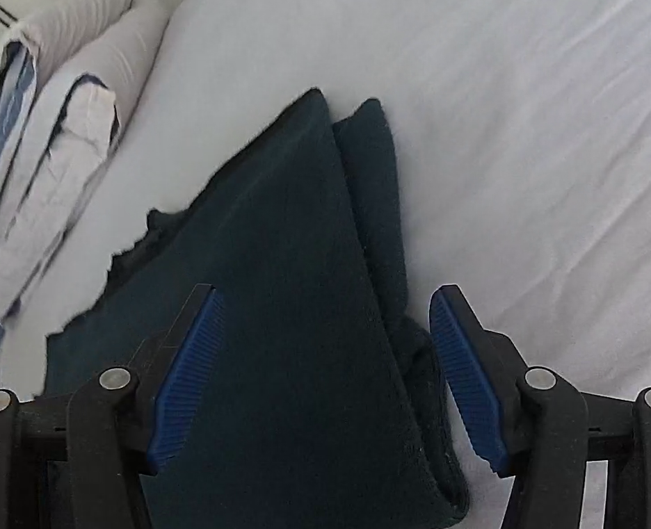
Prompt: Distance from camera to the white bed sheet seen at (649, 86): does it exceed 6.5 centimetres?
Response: Yes

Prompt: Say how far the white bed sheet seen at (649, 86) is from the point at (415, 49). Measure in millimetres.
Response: Roughly 139 millimetres.

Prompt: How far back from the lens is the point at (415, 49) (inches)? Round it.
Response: About 9 inches from the camera.

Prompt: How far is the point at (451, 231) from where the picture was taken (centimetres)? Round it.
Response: Approximately 17 centimetres.

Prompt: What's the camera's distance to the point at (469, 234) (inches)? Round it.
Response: About 7 inches.

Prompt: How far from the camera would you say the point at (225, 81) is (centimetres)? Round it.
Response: About 42 centimetres.

